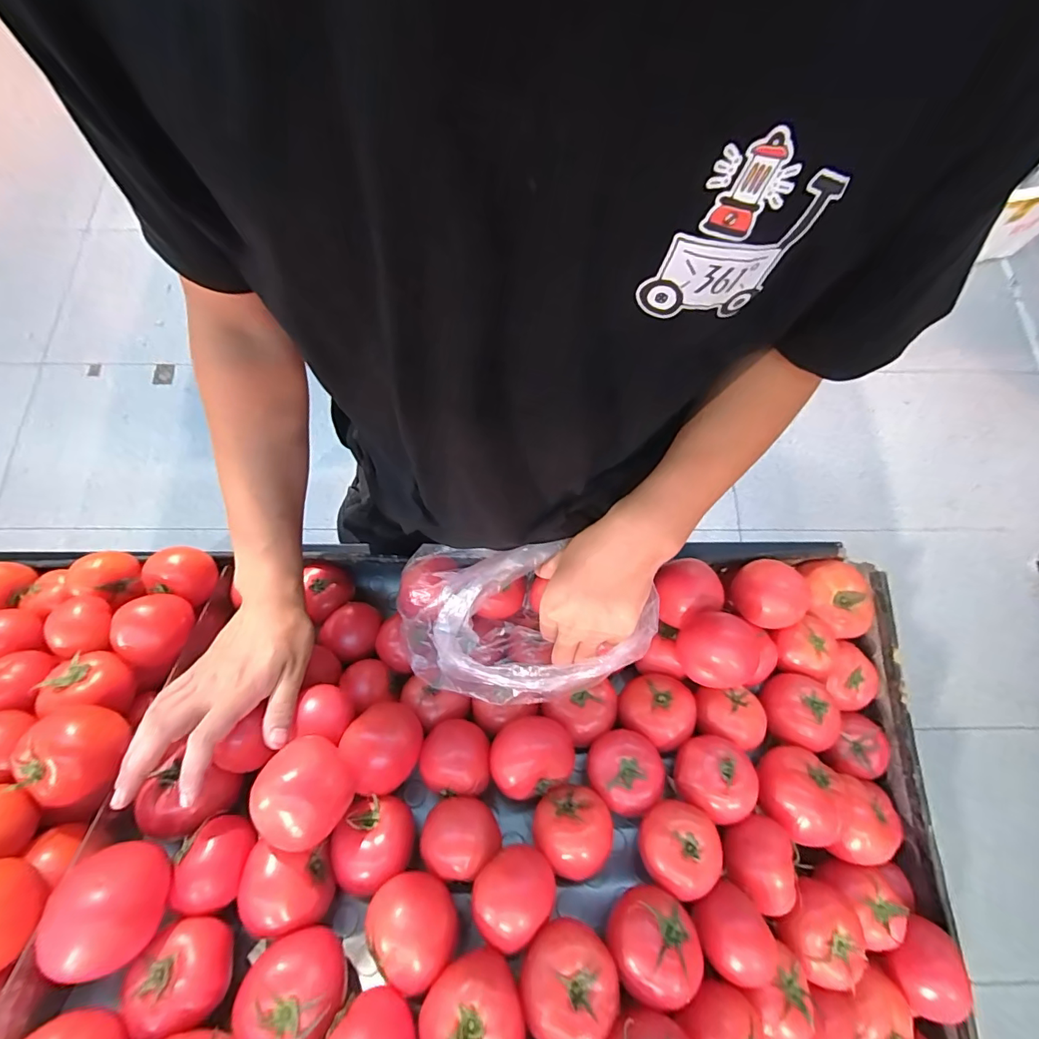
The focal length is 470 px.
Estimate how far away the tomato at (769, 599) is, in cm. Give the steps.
Edge pixels: (728, 594), (809, 594)
True size ≈ 8.7 cm
Apparent size = 809 - 728 = 81 px
Distance from the camera = focal length × true size / apparent size = 470 × 8.7 / 81 = 50.5 cm
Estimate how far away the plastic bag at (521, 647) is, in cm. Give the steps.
Edge pixels: (402, 627), (657, 620)
True size ≈ 24.6 cm
Apparent size = √((657 - 402)² + (627 - 620)²) = 255 px
Distance from the camera = focal length × true size / apparent size = 470 × 24.6 / 255 = 45.3 cm
